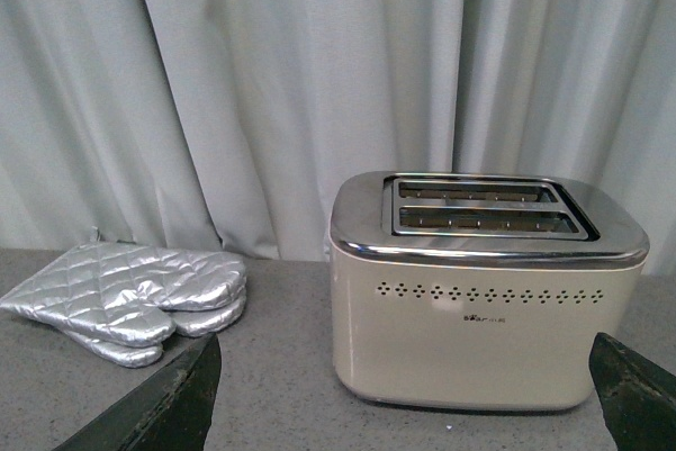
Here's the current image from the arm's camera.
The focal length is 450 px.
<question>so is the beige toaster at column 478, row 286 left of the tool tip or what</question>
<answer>no</answer>
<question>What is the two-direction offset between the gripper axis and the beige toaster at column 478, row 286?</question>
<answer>right: 79 millimetres, down: 124 millimetres</answer>
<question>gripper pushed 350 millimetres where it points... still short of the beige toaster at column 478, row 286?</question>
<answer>no</answer>
